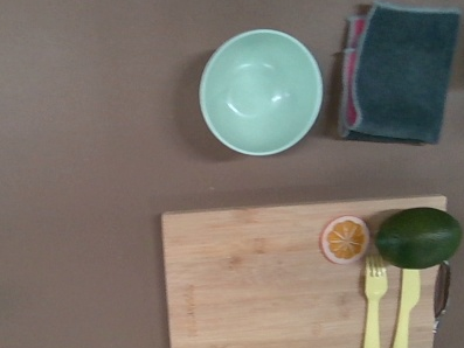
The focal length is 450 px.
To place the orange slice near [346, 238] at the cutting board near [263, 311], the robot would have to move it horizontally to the left in the image.
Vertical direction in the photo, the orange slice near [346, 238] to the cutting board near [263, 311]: down.
